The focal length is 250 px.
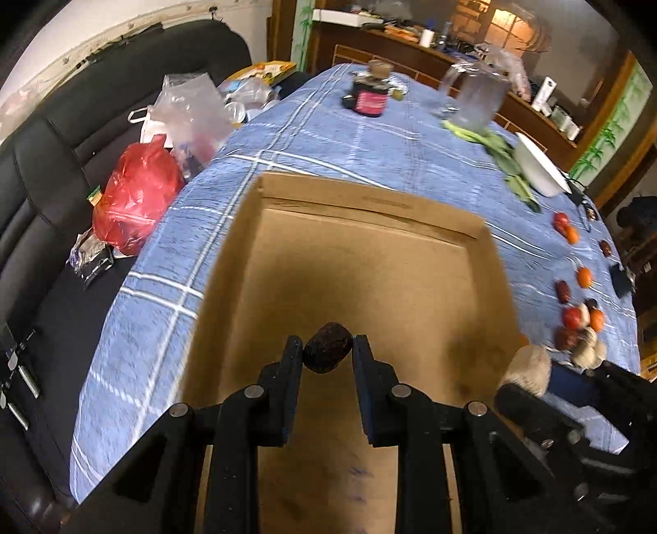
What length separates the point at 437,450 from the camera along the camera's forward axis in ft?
0.17

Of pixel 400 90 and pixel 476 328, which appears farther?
pixel 400 90

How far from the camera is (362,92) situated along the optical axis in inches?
11.28

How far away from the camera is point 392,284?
7.34 inches

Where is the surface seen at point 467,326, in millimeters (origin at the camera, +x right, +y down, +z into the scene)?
(114, 41, 180)

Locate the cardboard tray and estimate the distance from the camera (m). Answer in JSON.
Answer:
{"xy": [488, 267], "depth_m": 0.189}

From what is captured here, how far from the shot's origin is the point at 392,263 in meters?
0.20

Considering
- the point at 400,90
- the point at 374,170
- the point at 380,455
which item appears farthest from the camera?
the point at 400,90

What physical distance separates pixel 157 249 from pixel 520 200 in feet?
1.47

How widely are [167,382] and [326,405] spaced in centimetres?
10.0

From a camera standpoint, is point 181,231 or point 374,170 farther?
point 374,170

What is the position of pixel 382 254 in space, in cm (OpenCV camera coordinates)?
(4.4, -1.8, 19.9)

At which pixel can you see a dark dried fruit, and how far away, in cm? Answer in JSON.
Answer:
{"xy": [328, 347], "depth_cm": 11.6}

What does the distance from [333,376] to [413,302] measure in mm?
82

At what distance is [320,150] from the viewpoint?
24.5 centimetres

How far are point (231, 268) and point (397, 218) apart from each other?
0.14m

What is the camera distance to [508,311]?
6.31 inches

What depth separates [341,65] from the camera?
439 millimetres

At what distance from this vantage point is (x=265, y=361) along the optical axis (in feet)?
0.47
